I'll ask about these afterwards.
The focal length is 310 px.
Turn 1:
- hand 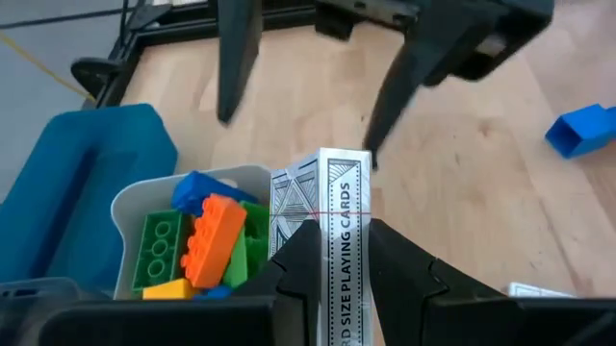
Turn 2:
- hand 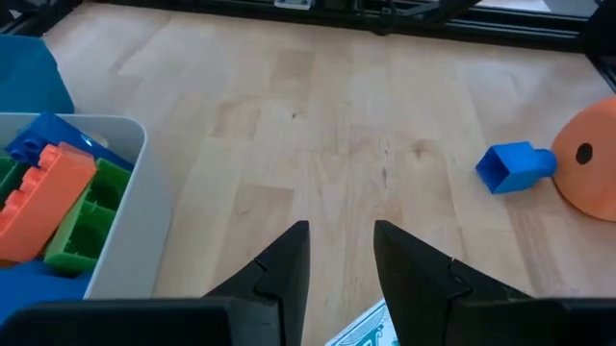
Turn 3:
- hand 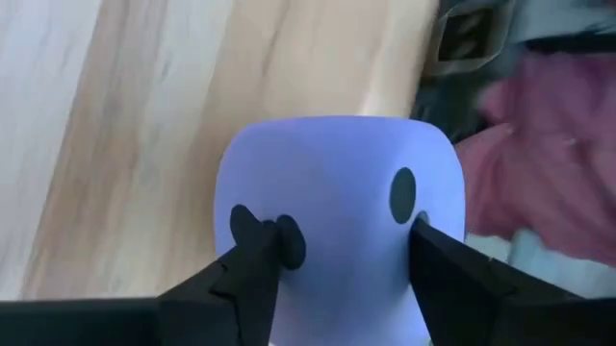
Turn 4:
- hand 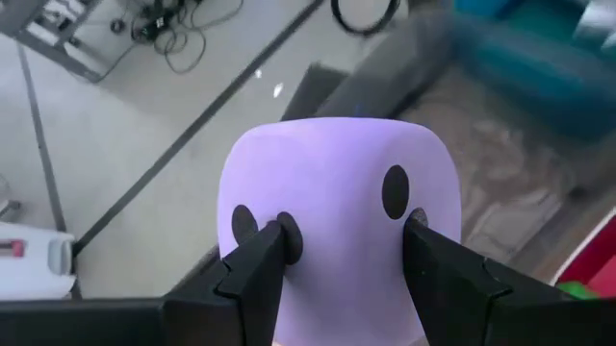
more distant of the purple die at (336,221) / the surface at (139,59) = The surface at (139,59)
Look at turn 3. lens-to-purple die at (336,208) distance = 0.088 m
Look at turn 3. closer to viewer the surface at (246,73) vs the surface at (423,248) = The surface at (423,248)
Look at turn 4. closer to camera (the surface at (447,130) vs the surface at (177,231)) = The surface at (447,130)
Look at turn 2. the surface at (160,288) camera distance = 0.215 m
